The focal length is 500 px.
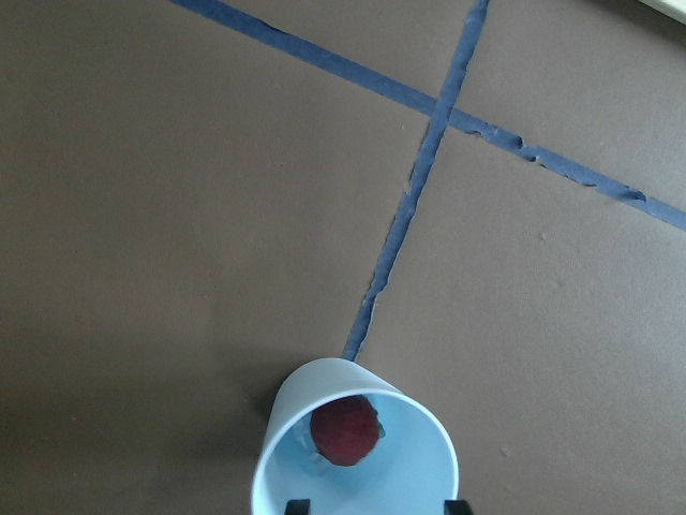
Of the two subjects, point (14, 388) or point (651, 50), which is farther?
point (651, 50)

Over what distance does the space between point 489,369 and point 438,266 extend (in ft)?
0.218

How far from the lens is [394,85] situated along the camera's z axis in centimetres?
25.9

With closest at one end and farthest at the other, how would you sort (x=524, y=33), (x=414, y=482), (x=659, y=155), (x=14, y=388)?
(x=414, y=482)
(x=14, y=388)
(x=524, y=33)
(x=659, y=155)

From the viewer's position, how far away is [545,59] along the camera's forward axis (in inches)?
10.71

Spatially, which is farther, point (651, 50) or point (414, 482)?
point (651, 50)

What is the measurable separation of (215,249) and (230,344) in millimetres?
49

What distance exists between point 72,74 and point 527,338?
0.271 m

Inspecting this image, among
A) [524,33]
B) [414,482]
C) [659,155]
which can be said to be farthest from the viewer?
[659,155]

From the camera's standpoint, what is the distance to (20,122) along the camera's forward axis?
23.0 cm

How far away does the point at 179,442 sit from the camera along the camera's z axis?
0.254 m

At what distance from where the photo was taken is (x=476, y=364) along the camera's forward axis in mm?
280

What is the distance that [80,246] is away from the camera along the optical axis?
0.239 m

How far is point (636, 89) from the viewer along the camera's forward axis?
0.929 feet

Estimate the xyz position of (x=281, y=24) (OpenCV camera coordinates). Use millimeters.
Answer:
(-31, -117, 247)

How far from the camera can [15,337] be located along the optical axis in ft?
0.779

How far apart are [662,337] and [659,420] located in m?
0.052

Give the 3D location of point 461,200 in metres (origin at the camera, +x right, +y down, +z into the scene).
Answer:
(0.064, -0.033, 0.270)

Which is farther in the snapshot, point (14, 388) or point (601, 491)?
point (601, 491)

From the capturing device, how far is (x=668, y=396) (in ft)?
0.996

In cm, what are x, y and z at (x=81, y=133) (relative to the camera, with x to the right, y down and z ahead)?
(-12.4, -6.0, 23.5)

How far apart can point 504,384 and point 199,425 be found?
0.551 feet

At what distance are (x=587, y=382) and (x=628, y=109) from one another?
0.159m
